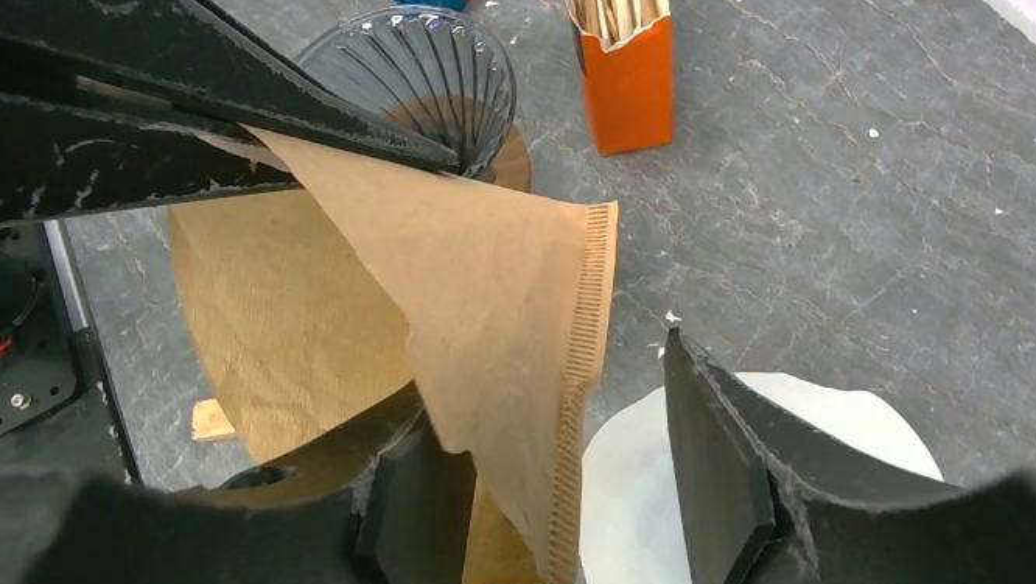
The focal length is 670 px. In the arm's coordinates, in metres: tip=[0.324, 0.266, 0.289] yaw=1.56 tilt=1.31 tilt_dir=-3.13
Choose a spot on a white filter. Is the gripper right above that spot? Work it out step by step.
White filter: at (633, 520)
Going straight down, the gripper lands at: (574, 348)
Gap right in the image ≈ 0.011 m
Gap up in the image ≈ -0.032 m
Image right, in the arm's axes = (cos(yaw), sin(yaw)) = (cos(1.56), sin(1.56)) = (0.011, 1.000)
Image up, in the arm's axes = (-sin(yaw), cos(yaw)) = (-1.000, 0.011)
Move = gap right * image right + gap up * image up = 0.011 * (0.011, 1.000) + (-0.032) * (-1.000, 0.011) = (0.032, 0.011) m
New position = tip + move = (0.324, 0.266) + (0.032, 0.011) = (0.356, 0.277) m
Distance to move = sqrt(0.032^2 + 0.011^2) = 0.034 m
Lined up (within 0.02 m)? 0.034 >= 0.02, so no
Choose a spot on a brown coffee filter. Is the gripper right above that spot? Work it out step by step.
Brown coffee filter: at (455, 271)
Going straight down, the gripper lands at: (574, 348)
Gap right in the image ≈ -0.019 m
Gap up in the image ≈ 0.005 m
Image right, in the arm's axes = (cos(yaw), sin(yaw)) = (cos(1.56), sin(1.56)) = (0.011, 1.000)
Image up, in the arm's axes = (-sin(yaw), cos(yaw)) = (-1.000, 0.011)
Move = gap right * image right + gap up * image up = -0.019 * (0.011, 1.000) + 0.005 * (-1.000, 0.011) = (-0.005, -0.019) m
New position = tip + move = (0.324, 0.266) + (-0.005, -0.019) = (0.319, 0.247) m
Distance to move = sqrt((-0.005)^2 + (-0.019)^2) = 0.01965 m
Lined up (within 0.02 m)? 0.01965 < 0.02, so yes
